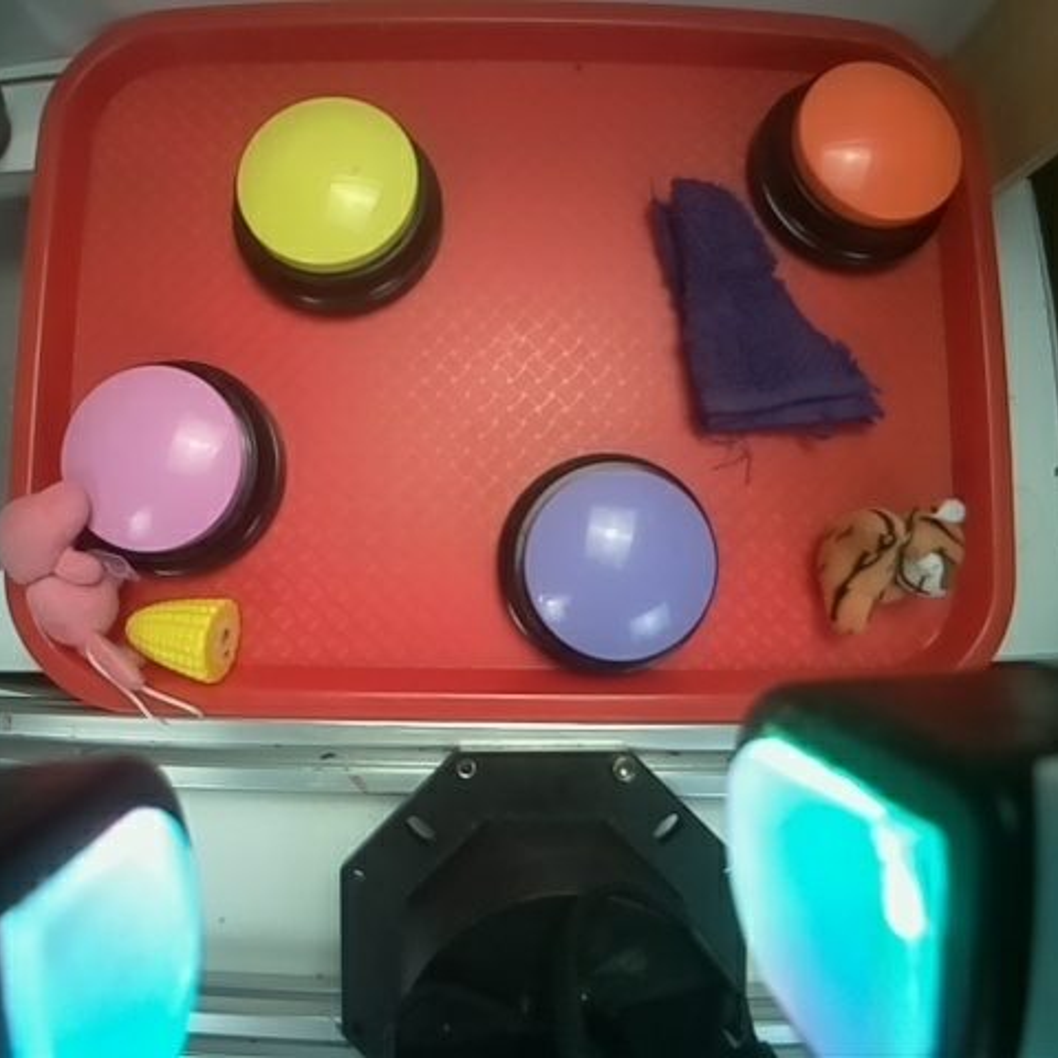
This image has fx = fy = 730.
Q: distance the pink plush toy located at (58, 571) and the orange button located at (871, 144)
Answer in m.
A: About 0.349 metres.
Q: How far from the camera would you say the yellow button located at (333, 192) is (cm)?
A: Estimated at 26.6 centimetres.
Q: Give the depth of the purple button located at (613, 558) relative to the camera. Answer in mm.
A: That's 260 millimetres.
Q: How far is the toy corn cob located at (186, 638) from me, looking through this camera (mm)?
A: The toy corn cob located at (186, 638) sits about 267 millimetres away.
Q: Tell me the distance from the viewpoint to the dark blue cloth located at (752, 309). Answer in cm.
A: Depth: 28.3 centimetres.
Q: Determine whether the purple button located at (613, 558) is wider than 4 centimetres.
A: Yes.
